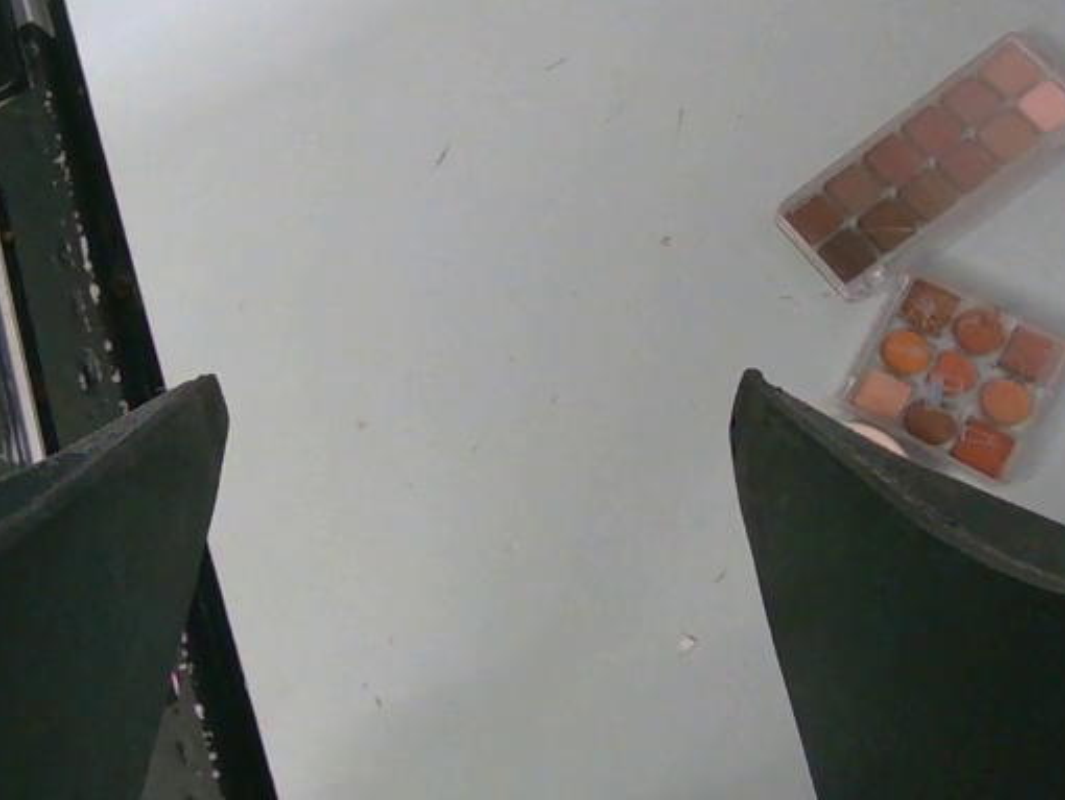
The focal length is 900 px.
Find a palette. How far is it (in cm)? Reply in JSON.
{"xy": [947, 161], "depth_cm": 38.2}
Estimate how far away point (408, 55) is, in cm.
45.6
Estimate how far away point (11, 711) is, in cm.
8.2
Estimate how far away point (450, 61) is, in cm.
45.0
